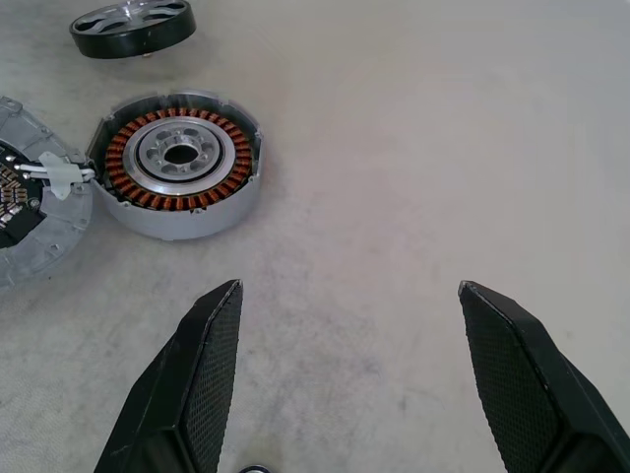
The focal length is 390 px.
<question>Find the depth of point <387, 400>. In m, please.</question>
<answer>About 0.166 m.</answer>
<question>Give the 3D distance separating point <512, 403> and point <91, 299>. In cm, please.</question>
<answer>About 16.9 cm.</answer>
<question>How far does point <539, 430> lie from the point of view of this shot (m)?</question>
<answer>About 0.068 m.</answer>
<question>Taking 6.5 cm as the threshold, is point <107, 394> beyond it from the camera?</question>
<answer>Yep.</answer>
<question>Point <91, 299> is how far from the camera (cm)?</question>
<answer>About 17.2 cm.</answer>
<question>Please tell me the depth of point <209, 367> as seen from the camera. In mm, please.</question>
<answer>About 76 mm.</answer>
